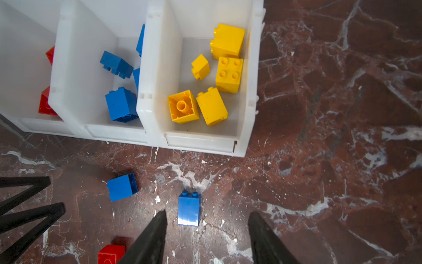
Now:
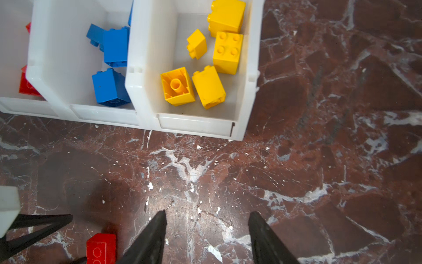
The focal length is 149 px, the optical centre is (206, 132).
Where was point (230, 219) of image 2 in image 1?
[234, 231]
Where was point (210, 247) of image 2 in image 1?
[215, 259]
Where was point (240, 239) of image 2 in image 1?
[244, 251]
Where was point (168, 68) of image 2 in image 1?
[174, 89]
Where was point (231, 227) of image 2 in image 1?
[235, 239]
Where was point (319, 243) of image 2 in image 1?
[322, 256]
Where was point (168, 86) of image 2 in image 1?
[174, 107]
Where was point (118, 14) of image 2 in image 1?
[128, 40]
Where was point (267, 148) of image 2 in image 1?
[268, 163]
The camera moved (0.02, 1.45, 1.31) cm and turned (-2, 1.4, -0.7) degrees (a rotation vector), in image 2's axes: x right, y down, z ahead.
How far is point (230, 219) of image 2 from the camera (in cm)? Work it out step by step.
Match in image 1: (234, 231)
Lens distortion: small, but non-square pixels can throw off triangulation
Depth ~ 21.5 cm
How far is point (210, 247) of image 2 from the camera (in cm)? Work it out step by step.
Match in image 1: (215, 259)
Lens distortion: small, but non-square pixels can throw off triangulation
Depth ~ 21.7 cm
